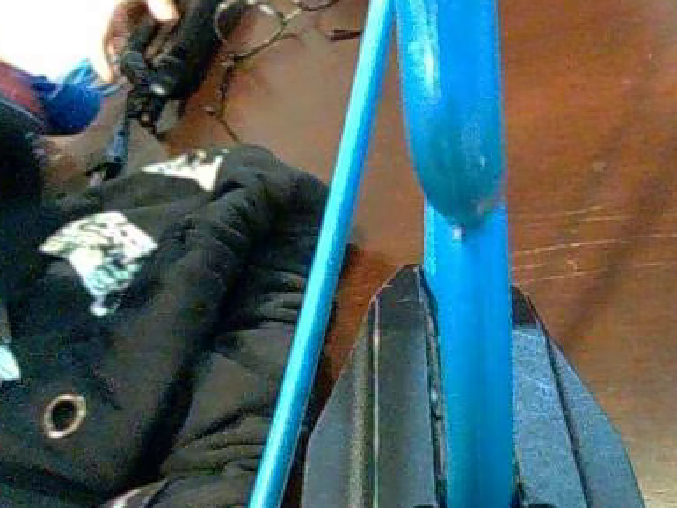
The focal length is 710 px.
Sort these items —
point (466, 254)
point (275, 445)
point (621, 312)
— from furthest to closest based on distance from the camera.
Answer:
1. point (621, 312)
2. point (275, 445)
3. point (466, 254)

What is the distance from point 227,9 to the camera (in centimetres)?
68.1

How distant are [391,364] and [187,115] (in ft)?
1.65

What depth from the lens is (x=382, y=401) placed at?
0.08 metres

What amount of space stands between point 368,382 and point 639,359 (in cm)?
13.3

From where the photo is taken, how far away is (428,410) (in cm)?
7.6

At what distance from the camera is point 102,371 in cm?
23.2

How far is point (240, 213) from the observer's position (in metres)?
0.27

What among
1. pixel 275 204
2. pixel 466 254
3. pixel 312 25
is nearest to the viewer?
pixel 466 254

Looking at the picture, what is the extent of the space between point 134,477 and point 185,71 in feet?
1.45

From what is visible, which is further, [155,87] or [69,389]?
[155,87]

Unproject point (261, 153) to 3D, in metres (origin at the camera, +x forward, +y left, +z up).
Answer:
(0.301, 0.032, 0.043)

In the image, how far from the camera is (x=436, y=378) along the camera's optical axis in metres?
0.08

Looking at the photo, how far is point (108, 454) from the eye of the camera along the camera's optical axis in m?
0.22

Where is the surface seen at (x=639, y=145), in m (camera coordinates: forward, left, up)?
(0.241, -0.107, 0.039)

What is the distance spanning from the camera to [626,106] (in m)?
0.26

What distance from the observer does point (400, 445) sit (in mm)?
73

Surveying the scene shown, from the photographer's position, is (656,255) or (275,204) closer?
(656,255)

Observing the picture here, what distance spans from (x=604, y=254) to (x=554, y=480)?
0.16 metres

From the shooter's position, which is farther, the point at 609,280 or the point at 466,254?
the point at 609,280

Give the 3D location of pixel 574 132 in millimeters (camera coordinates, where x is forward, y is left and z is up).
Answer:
(267, -92, 47)

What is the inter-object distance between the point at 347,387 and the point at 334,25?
1.554 ft

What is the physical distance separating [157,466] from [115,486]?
12 millimetres
